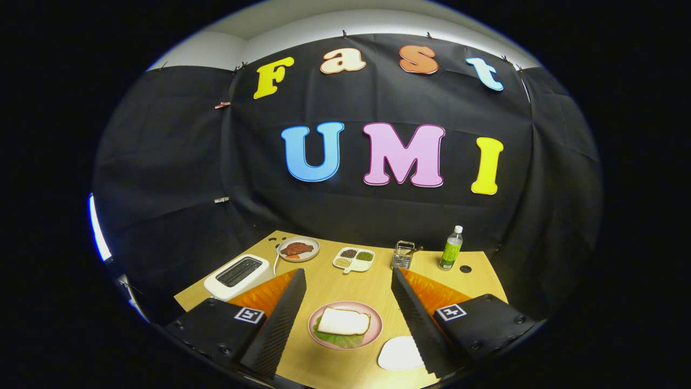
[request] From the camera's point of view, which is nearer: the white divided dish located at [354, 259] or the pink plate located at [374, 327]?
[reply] The pink plate is closer.
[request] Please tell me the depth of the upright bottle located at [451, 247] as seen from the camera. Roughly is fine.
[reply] Looks like 21 in.
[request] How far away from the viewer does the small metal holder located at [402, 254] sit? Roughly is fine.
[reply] 24 in.
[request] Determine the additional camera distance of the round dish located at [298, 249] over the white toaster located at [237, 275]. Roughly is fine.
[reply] Roughly 15 in.
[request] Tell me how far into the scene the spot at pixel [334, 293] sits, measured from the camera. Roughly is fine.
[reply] Maybe 20 in.
